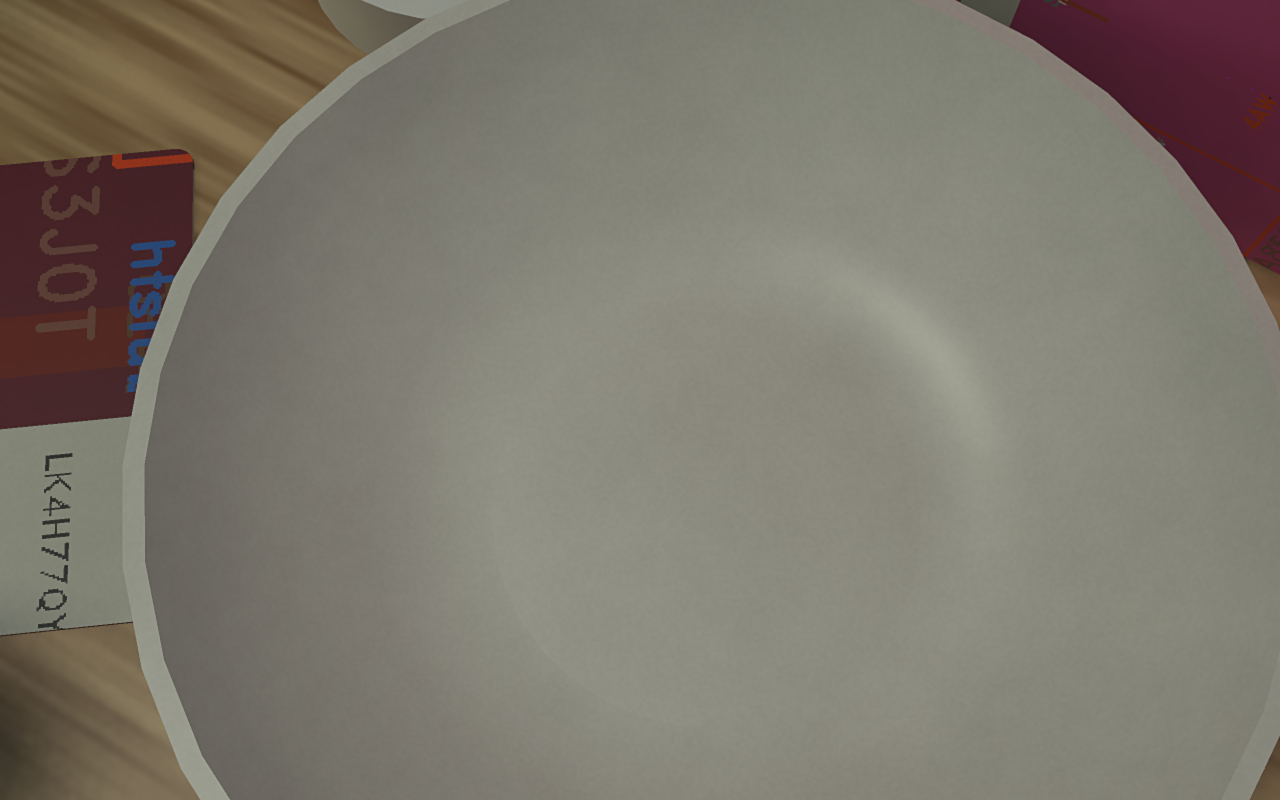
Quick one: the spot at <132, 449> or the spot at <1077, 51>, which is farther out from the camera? The spot at <1077, 51>.
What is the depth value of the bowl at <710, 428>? 0.226 m.
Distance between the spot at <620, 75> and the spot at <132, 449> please 0.097 m.
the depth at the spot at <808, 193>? 0.232 m.
